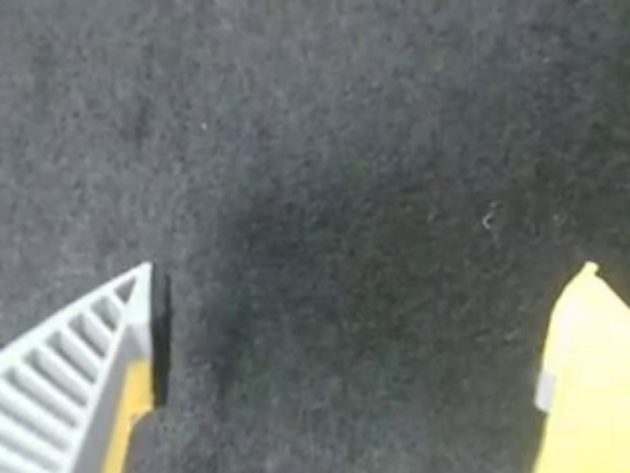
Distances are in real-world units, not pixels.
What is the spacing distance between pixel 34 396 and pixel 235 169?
2.13 inches

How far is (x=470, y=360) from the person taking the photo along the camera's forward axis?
14.9 centimetres

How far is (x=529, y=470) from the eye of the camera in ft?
0.501

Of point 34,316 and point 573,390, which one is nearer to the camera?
point 573,390

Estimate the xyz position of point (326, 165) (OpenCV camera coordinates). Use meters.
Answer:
(0.002, -0.011, 0.141)

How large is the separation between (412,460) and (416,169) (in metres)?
0.047

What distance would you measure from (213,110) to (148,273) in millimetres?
31

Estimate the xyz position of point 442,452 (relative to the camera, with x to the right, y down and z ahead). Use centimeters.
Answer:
(2.0, 3.4, 15.1)

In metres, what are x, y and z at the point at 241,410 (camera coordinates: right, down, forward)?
(-0.012, 0.028, 0.147)

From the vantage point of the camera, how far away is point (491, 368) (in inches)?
5.87

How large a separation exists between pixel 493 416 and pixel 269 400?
35 mm

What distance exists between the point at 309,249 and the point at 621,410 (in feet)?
0.178

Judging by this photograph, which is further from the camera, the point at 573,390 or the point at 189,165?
the point at 189,165

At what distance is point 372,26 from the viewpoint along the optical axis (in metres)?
0.137

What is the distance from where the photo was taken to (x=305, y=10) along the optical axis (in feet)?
0.446

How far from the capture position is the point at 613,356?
11.3cm

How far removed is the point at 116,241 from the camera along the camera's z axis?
0.461 ft

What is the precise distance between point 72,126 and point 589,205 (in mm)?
81

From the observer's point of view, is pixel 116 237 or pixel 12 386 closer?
pixel 12 386

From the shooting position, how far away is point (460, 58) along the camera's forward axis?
0.457 ft

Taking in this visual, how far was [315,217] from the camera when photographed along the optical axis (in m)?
0.142
